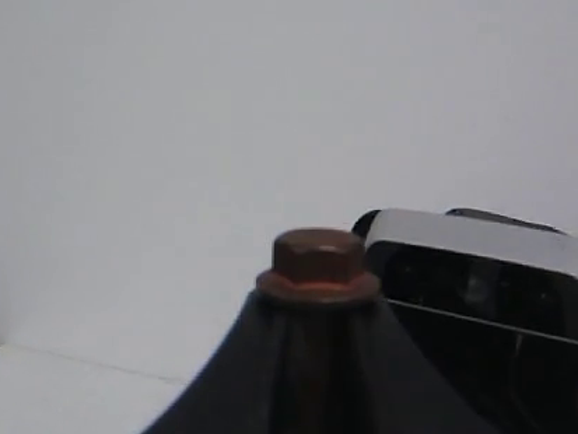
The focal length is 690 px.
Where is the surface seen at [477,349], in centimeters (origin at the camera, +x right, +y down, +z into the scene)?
(6.1, 4.2, 22.8)

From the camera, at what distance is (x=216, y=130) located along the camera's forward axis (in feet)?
2.109

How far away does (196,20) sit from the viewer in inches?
23.72

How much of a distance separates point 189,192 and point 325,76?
17.9 centimetres

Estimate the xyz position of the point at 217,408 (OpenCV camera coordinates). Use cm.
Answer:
(-0.8, 2.2, 8.2)

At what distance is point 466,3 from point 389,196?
0.607ft

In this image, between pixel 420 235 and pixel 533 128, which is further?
pixel 533 128

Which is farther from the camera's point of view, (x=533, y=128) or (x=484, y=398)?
(x=533, y=128)

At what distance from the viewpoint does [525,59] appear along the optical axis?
22.29 inches

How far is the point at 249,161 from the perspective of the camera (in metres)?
0.650

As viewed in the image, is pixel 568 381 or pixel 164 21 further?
pixel 164 21

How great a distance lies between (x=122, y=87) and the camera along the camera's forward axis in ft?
2.104

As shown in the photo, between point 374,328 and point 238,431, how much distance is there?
3.1 cm

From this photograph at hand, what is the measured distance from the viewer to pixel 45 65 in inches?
25.41

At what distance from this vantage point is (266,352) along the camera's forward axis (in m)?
0.095

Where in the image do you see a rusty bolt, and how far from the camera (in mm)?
(319, 265), 111 mm

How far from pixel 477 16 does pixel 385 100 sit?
0.343 ft

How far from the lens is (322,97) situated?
0.611m
